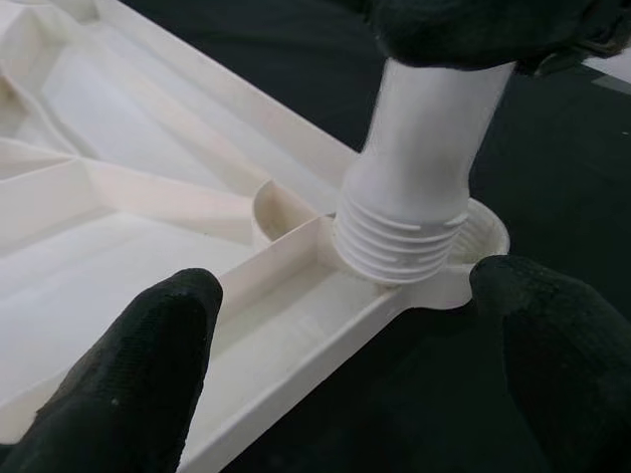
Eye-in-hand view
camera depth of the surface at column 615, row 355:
0.060 metres
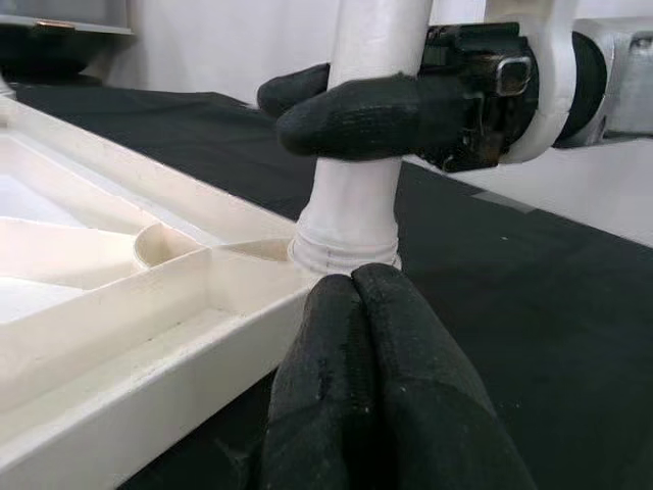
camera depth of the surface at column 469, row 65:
0.169 metres
